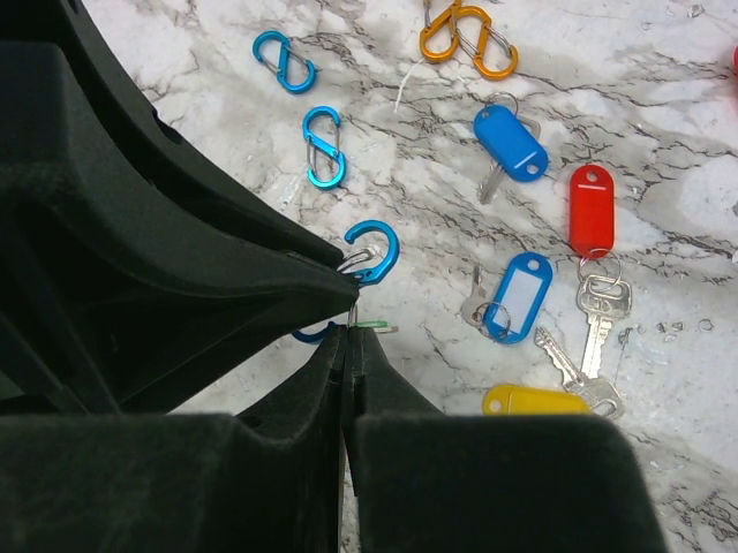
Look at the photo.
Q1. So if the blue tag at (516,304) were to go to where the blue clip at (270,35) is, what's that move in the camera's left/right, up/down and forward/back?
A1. left 0.135 m, up 0.167 m, forward 0.060 m

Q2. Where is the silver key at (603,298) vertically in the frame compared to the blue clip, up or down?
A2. down

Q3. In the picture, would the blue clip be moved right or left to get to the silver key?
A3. right

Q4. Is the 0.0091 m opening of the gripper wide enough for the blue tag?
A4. nope

